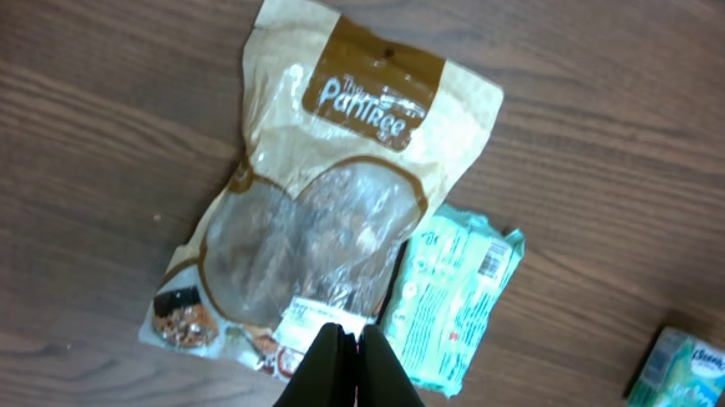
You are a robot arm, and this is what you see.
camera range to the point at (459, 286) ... 27 centimeters
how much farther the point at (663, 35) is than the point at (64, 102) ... 6 centimeters
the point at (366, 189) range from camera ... 24 centimeters
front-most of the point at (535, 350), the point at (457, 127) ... the point at (457, 127)
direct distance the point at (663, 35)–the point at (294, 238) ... 29 centimeters
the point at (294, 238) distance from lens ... 23 centimeters
